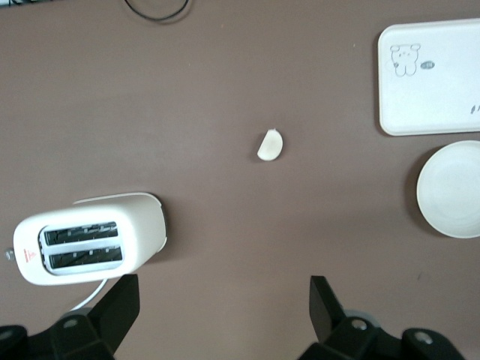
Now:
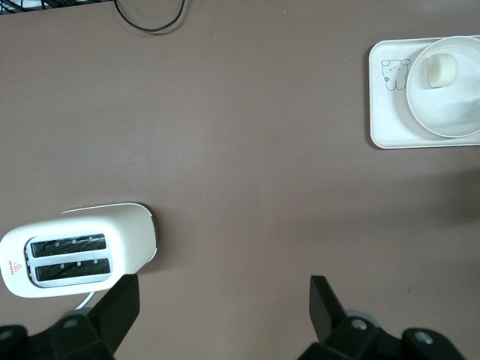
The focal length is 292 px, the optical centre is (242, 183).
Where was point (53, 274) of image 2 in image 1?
[66, 262]
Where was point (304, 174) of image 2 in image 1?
[312, 162]
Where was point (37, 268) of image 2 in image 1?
[50, 257]
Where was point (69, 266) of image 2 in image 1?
[81, 255]
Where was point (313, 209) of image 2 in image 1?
[322, 197]
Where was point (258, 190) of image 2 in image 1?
[266, 178]
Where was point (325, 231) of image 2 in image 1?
[334, 219]
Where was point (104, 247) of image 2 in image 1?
[116, 234]
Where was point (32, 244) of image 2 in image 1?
[45, 233]
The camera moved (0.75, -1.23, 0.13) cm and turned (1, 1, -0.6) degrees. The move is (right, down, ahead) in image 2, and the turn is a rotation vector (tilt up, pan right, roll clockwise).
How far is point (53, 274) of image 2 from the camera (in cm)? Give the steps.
Same point in image 1: (66, 262)
Lens distortion: small
Without the rotation = (66, 262) rotated by (-1, -1, 0.6) degrees = (57, 266)
Disparity in y = 266 − 274 = -8 px, too small to triangulate
Estimated depth ≈ 53.2 cm
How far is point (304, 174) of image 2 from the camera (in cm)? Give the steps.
Same point in image 1: (312, 162)
Lens distortion: small
Without the rotation = (312, 162) rotated by (-1, -1, 0.6) degrees = (307, 168)
Disparity in y = 168 − 174 = -6 px, too small to triangulate
Estimated depth ≈ 61.9 cm
